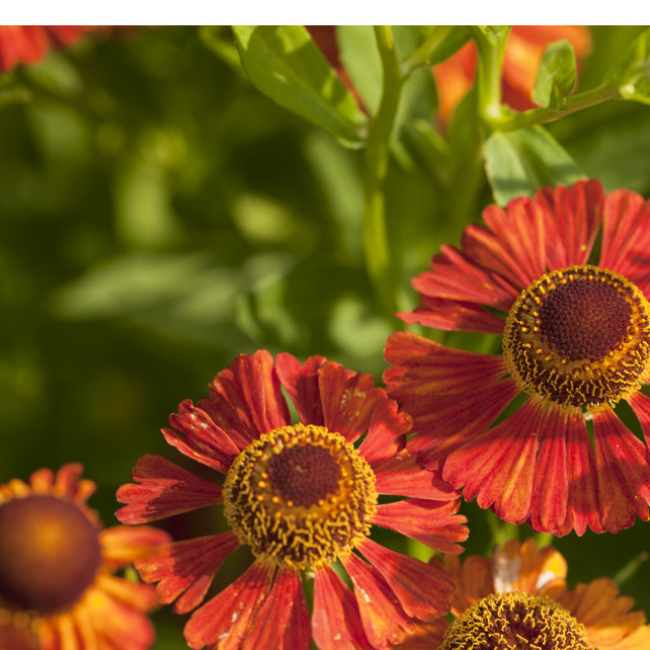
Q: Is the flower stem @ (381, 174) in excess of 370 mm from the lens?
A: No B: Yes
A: A
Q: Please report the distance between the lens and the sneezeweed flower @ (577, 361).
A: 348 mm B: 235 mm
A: B
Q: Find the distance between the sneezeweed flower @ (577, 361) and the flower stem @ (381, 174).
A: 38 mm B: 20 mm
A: A
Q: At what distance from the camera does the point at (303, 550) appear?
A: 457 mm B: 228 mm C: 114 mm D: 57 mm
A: B
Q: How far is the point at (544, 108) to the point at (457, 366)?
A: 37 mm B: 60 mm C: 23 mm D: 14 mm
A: A
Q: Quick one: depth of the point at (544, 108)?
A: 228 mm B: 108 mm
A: A
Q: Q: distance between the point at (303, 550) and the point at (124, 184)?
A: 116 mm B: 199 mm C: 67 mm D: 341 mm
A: A
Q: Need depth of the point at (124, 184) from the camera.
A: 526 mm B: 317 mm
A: B
